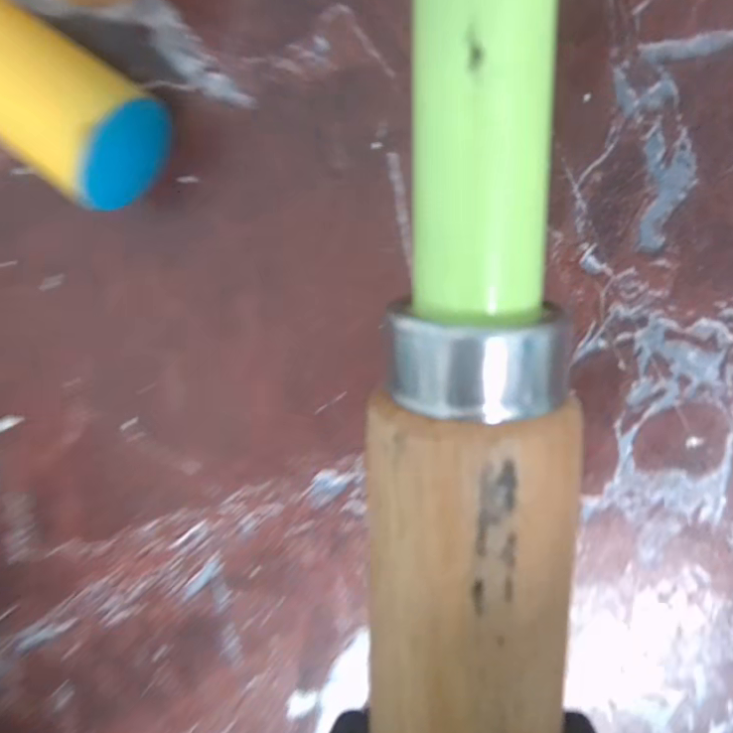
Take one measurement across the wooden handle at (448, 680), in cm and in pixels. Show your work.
Real size ~ 2.0 cm
Edges: (370, 680), (562, 680)
Apparent size = 562 - 370 = 192 px
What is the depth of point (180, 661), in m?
0.175
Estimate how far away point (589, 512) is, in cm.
15.4
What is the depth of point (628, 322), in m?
0.147
